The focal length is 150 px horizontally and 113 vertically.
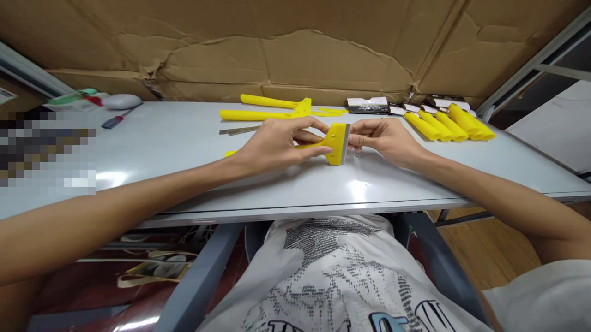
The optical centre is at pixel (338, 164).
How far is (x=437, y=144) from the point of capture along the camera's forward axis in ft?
1.108

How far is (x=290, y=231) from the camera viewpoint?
377 mm

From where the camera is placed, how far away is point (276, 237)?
1.202 feet

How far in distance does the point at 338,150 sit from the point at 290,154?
0.081m

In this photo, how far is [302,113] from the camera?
366 millimetres

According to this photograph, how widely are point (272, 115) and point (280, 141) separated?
22.2 centimetres

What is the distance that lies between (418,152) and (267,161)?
193 millimetres

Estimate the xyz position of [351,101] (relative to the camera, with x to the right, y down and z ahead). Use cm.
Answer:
(3.6, -23.2, 40.9)

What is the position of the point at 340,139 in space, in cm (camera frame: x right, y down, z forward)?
(0.3, -4.9, 21.8)

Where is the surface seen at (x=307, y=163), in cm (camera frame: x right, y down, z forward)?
(-5.4, -0.2, 26.0)

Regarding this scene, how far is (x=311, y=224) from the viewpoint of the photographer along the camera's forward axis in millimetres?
361

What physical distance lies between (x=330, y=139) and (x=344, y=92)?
296 mm

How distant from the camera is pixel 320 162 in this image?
0.264 meters

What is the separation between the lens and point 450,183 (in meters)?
0.214

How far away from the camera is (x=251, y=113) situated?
1.102ft

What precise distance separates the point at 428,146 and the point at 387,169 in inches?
5.71

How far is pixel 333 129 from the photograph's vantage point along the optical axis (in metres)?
0.205
